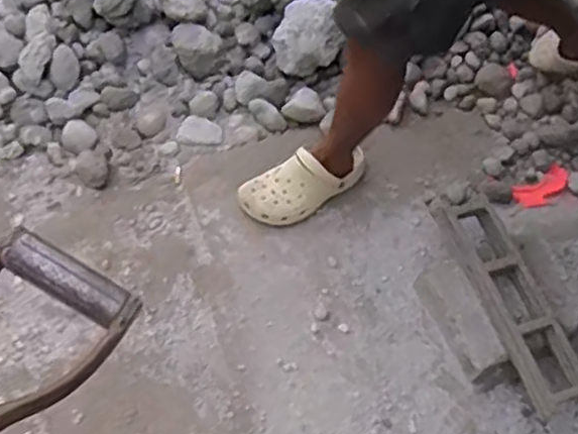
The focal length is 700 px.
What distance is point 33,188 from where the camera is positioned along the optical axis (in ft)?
4.75

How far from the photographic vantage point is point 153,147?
152.4 centimetres

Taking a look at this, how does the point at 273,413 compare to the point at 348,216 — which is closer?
the point at 273,413

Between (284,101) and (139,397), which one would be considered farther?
(284,101)

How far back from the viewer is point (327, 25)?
1.51 metres

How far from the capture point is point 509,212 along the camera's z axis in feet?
4.73

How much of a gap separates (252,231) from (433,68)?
60.3cm

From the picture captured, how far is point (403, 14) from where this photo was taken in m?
0.93

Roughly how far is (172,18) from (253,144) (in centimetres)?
33.0

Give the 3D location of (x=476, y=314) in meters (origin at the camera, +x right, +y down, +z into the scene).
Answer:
(0.324, 0.168, 1.216)

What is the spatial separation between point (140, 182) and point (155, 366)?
0.42 m

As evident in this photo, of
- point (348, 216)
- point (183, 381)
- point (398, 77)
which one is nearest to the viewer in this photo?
point (398, 77)

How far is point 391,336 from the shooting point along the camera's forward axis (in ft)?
4.23

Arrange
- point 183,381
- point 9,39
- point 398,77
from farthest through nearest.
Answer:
point 9,39
point 183,381
point 398,77

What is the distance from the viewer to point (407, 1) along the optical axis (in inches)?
35.66

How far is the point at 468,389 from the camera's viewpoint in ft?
4.00

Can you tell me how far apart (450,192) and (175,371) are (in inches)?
26.71

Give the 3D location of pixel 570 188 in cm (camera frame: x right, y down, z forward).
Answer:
(60.8, -6.2, 151.3)

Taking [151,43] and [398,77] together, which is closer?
[398,77]

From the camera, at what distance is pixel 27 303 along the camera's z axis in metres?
1.30

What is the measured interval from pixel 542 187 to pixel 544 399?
525 millimetres

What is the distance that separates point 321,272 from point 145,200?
1.292 ft

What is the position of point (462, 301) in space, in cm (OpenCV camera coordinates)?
(30.4, 14.8, 123.6)
